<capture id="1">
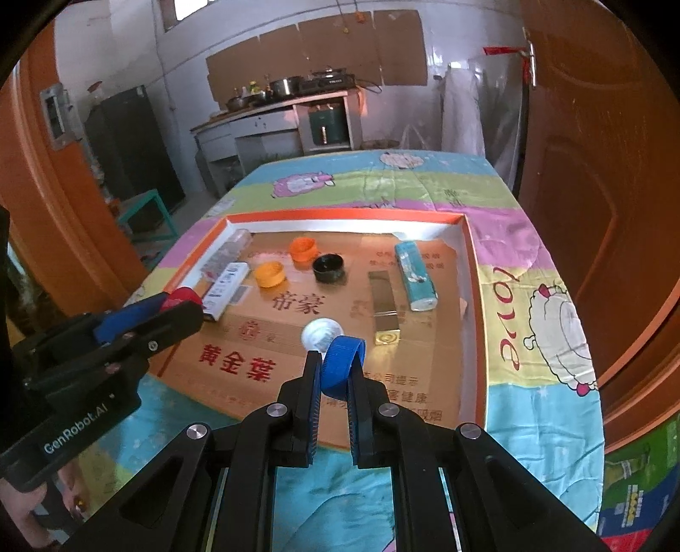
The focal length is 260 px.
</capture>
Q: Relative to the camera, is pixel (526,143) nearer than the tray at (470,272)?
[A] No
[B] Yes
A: [A] No
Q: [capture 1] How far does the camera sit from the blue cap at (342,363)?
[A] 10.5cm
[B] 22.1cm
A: [A] 10.5cm
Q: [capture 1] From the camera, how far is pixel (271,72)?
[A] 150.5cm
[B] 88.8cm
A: [A] 150.5cm
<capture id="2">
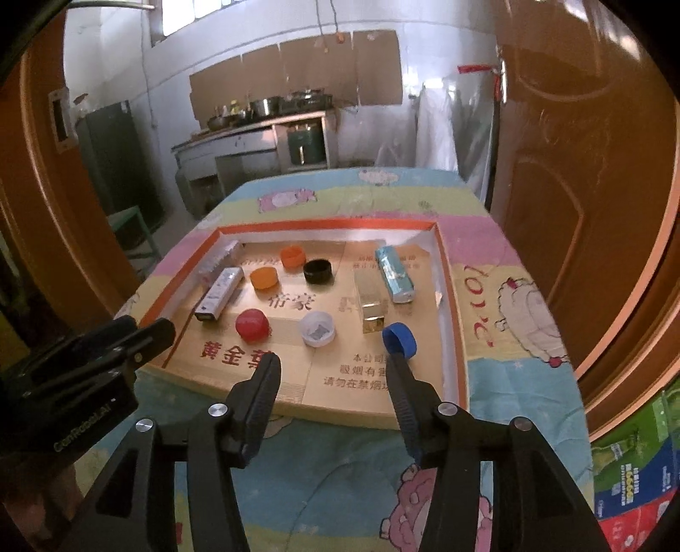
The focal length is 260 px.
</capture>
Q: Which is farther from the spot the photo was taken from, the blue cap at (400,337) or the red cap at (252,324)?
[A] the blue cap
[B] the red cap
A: [B] the red cap
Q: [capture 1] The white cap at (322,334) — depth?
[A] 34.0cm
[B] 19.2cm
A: [B] 19.2cm
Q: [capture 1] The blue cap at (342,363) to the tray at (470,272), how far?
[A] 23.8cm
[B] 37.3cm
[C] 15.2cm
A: [C] 15.2cm
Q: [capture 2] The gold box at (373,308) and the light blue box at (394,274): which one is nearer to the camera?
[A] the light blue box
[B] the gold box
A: [B] the gold box
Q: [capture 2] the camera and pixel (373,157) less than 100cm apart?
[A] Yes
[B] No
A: [B] No
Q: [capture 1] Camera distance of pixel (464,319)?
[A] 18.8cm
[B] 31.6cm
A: [A] 18.8cm
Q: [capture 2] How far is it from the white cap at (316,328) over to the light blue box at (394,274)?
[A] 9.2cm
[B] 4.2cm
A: [A] 9.2cm
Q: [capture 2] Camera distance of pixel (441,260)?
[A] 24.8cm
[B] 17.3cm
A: [A] 24.8cm
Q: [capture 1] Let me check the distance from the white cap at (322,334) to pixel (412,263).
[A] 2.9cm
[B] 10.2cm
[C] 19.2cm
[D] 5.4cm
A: [B] 10.2cm
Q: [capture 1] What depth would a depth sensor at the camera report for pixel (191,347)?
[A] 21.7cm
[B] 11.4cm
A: [A] 21.7cm
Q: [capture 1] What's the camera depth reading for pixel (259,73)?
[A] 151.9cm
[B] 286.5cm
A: [A] 151.9cm
